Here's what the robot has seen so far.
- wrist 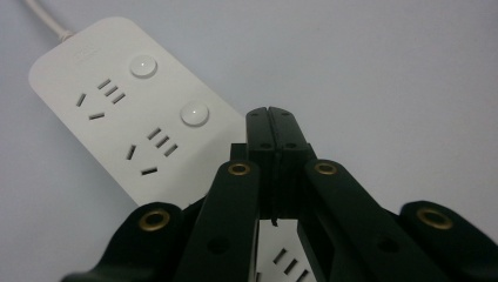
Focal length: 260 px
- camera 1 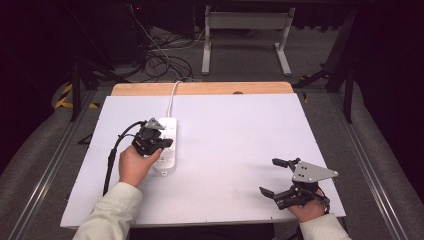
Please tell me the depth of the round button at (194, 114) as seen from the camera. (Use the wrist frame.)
I'd say 5.3 in.
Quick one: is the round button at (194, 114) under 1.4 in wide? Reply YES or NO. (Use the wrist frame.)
YES
